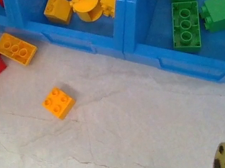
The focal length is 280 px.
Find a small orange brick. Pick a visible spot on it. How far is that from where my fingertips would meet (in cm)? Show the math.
Where the fingertips would meet: at (75, 158), depth: about 9.3 cm
Small orange brick: at (59, 101), depth: about 36.8 cm
Forward = object depth - fingertip depth = 36.8 - 9.3 = 27.5 cm
Right of the fingertips: about -1.7 cm
Down from the fingertips: about 2.9 cm
Straight-line distance = sqrt(forward^2 + right^2 + down^2) = sqrt(27.5^2 + (-1.7)^2 + 2.9^2) = 27.7 cm
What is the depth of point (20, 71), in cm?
42.5
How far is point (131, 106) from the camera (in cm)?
35.8
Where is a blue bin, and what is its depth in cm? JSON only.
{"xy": [203, 69], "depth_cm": 30.3}
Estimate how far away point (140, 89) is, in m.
0.36
